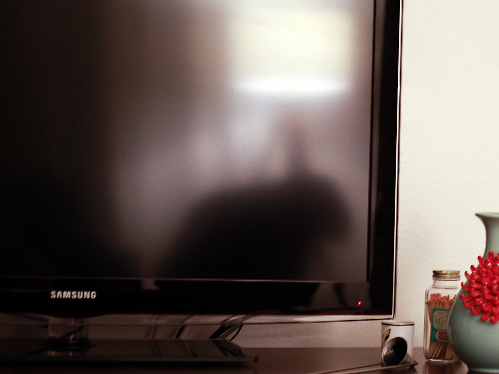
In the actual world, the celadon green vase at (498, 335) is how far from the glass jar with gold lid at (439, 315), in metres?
Approx. 0.14 metres.
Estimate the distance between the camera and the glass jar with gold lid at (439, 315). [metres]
Approx. 1.30 metres.
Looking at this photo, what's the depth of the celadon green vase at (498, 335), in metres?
Approx. 1.17 metres.
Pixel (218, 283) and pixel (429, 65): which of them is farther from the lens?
Pixel (429, 65).
